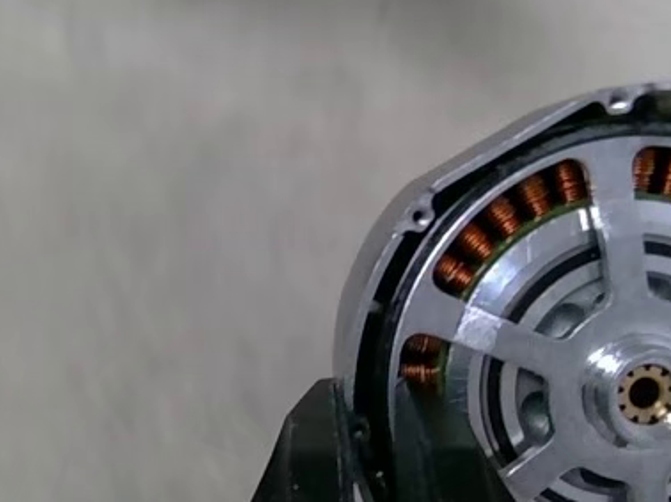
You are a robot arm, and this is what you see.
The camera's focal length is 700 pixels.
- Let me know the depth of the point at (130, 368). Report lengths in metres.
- Around 0.144 metres
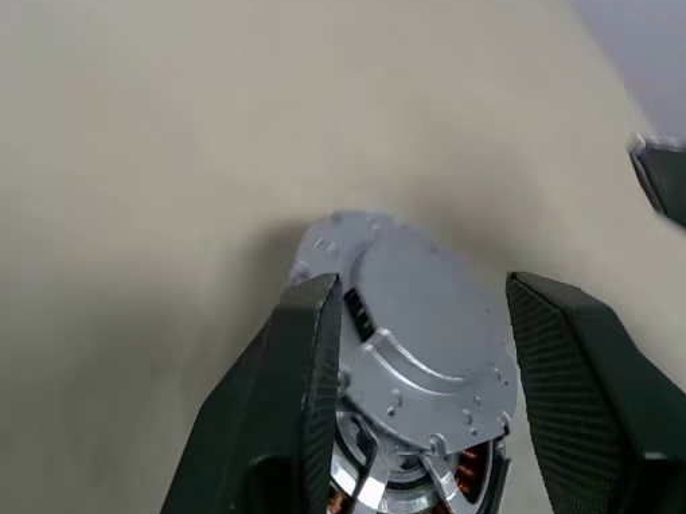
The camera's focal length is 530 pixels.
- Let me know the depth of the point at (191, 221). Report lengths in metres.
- Around 0.183 metres
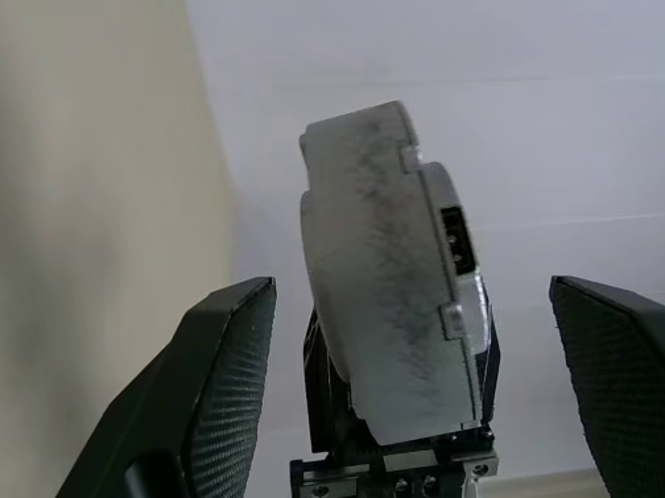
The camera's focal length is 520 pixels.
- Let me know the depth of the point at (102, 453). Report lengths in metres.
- Around 0.062 metres
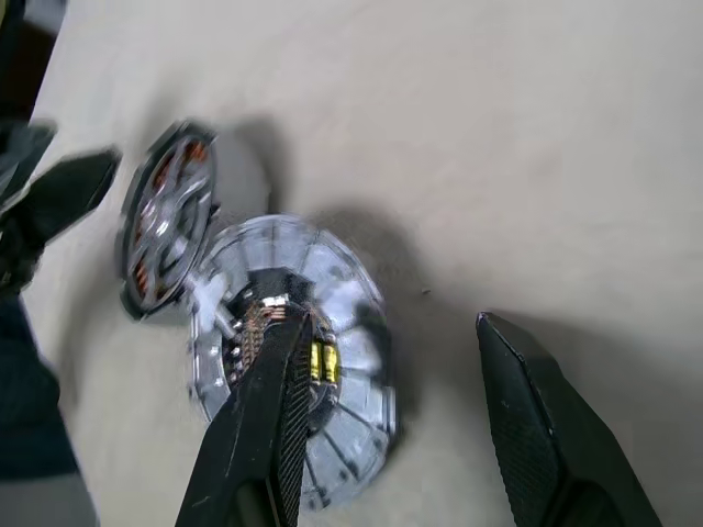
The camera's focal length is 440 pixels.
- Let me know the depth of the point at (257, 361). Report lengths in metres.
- Around 0.079 metres
